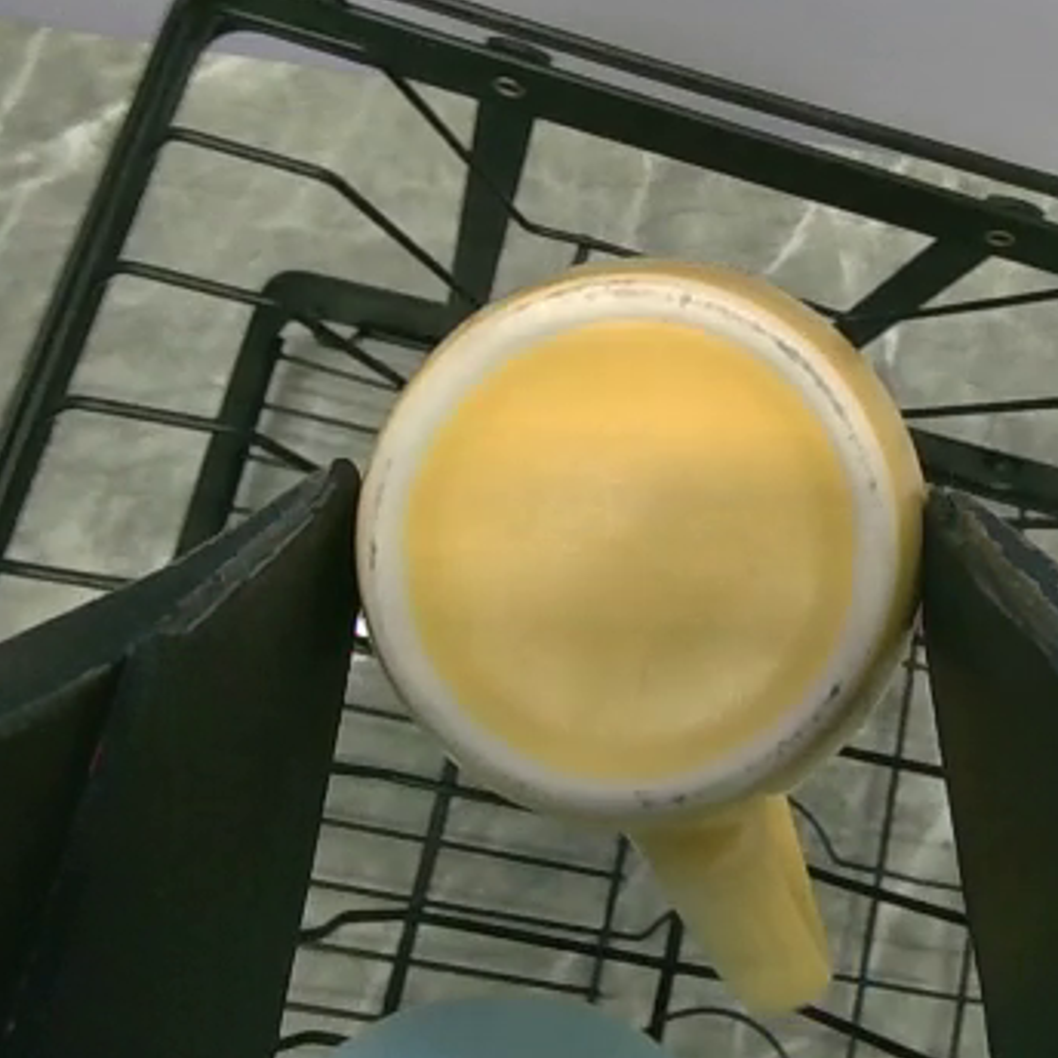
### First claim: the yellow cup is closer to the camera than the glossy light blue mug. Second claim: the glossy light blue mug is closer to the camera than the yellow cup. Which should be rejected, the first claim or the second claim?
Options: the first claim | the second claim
the second claim

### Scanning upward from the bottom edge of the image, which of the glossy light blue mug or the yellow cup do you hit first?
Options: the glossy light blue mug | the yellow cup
the glossy light blue mug

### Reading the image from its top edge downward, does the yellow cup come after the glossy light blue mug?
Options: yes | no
no

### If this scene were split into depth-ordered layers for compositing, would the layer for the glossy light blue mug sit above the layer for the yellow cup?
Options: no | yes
no

